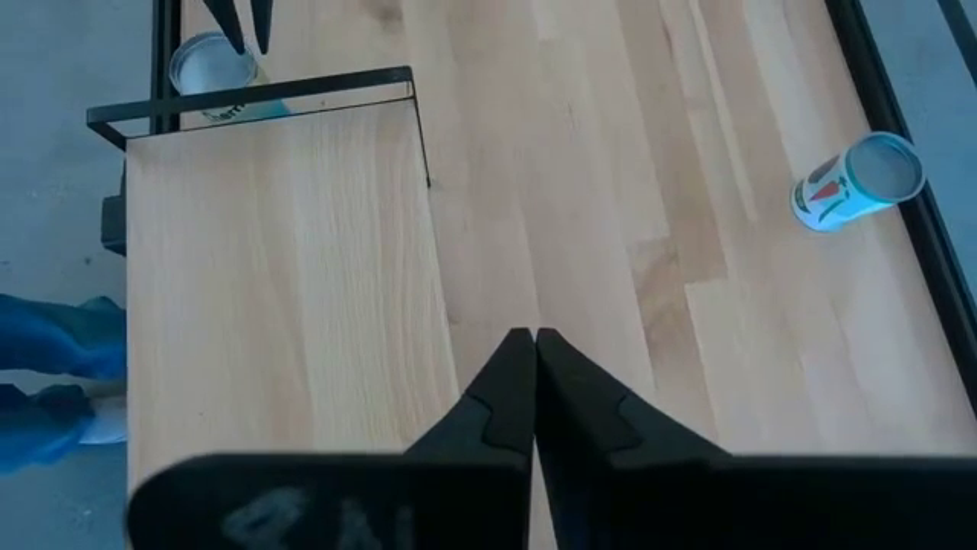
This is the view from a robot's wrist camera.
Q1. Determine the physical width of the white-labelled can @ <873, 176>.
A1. 2.2 in

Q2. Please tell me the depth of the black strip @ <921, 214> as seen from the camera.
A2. Maybe 19.2 in.

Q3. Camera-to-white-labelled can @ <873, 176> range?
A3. 16.6 in from the camera.

